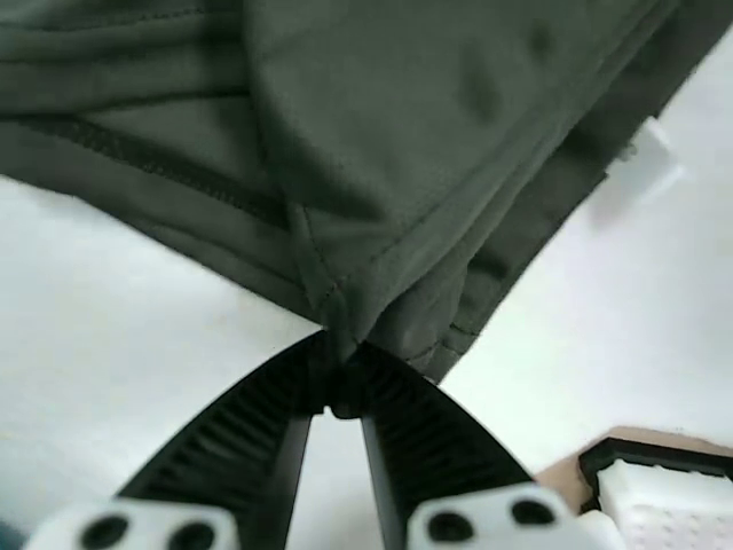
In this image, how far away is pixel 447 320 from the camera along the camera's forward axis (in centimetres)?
14.8

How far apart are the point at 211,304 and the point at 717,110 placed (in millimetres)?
148

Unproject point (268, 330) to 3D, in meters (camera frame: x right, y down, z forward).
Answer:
(-0.030, 0.017, 0.159)

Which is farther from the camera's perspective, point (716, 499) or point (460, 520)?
point (716, 499)

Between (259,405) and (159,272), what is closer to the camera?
(259,405)

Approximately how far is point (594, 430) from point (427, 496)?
0.409 feet

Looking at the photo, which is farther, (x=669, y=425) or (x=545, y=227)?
(x=669, y=425)

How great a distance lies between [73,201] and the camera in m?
0.139

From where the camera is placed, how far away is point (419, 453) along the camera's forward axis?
9.1 centimetres

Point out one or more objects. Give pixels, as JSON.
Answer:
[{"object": "dark green shirt", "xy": [401, 150]}]

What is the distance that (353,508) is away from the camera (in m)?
0.194

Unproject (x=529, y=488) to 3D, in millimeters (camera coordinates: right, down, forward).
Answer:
(25, 32, 79)

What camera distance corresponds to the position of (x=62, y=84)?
0.122 meters

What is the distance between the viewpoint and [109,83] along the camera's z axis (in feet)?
0.401

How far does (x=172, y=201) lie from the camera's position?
13.3cm

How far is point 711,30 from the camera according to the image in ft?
0.390

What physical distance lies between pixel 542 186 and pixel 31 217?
0.137 metres

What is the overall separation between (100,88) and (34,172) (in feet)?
0.093
